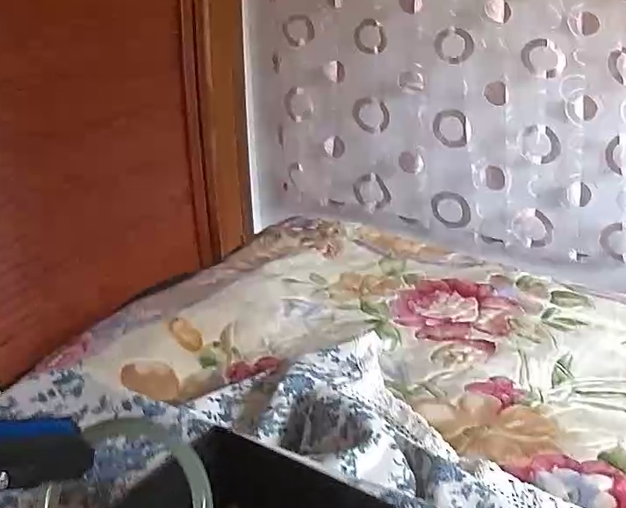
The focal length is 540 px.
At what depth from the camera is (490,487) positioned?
21.85 inches

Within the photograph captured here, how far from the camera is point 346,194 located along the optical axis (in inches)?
88.04

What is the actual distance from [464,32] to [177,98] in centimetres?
109.2

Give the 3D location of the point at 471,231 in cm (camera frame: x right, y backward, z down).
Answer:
(60.0, -202.0, -10.4)

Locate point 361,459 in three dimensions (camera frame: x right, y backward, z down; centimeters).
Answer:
(5.2, -55.8, 22.3)

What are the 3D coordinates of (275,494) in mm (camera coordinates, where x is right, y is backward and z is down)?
(-18, -229, 108)

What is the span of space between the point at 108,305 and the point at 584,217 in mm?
1577

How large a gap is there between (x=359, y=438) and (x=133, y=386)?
0.388 metres

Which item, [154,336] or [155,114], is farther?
[155,114]

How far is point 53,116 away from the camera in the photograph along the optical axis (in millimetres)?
956

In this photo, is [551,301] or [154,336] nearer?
[154,336]

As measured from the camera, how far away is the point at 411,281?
4.029 feet

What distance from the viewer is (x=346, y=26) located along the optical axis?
6.564ft

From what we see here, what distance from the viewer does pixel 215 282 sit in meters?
1.162

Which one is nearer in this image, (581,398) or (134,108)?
(581,398)

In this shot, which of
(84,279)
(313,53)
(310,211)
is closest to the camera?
(84,279)

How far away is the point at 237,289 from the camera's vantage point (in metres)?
1.112

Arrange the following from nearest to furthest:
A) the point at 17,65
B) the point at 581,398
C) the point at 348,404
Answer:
the point at 348,404 → the point at 581,398 → the point at 17,65

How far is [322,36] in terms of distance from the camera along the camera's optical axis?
2058 mm

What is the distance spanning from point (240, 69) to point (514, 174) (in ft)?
3.909

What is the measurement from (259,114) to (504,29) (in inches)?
42.16

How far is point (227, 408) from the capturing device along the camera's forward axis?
29.09 inches

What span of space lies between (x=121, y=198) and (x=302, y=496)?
1.049 metres
